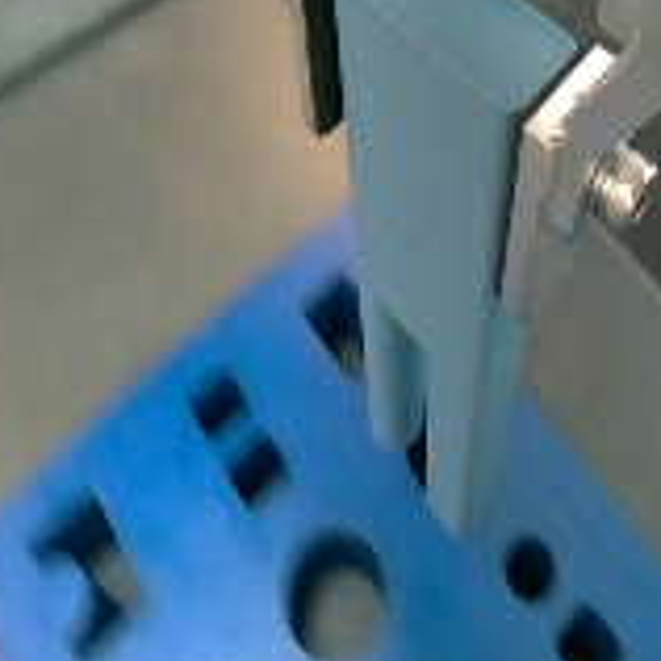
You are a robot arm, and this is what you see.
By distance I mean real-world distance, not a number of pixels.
Straight-line distance, the point at column 525, row 529 to the point at column 320, row 307? Tell me briefly.
=> ~0.14m
please estimate depth for the point at column 64, row 537
Tell me briefly.
=> The camera is 0.31m from the point at column 64, row 537.
What distance separates the point at column 525, row 529 from the camera? Tell me briefly.
=> The point at column 525, row 529 sits about 0.28m away.
Can you measure the point at column 545, row 374 to the point at column 562, row 236? Tell me briefly.
=> About 0.27m apart.
How far away from the viewer does the point at column 520, row 499 sit? Tell me briefly.
=> Around 0.29m.
depth from camera for the point at column 562, row 236
Tell me briefly.
=> I'd estimate 0.12m.
